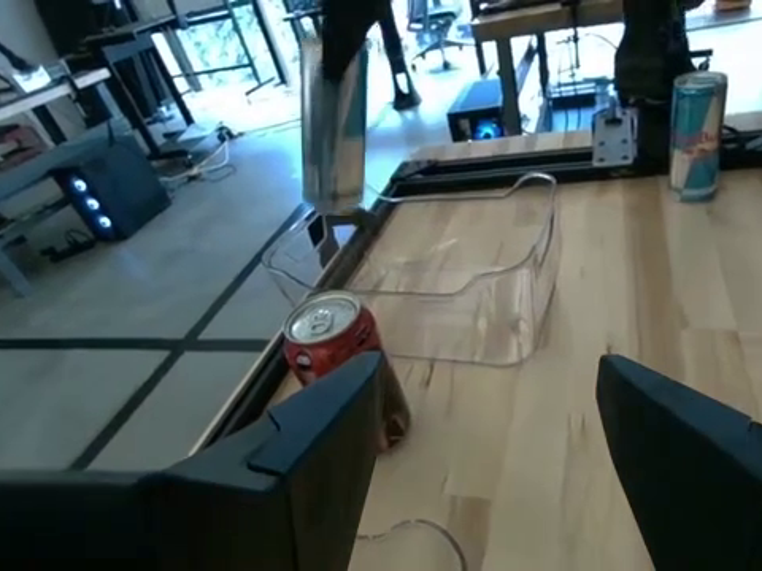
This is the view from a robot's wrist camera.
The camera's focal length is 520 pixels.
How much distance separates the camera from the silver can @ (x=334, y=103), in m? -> Close to 0.383 metres.
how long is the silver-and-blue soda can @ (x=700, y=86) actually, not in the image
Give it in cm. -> About 13.6 centimetres, I think.
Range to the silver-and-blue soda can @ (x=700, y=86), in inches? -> 20.3 inches from the camera.
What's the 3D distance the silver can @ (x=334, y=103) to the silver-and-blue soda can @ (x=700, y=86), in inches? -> 14.7 inches or so.
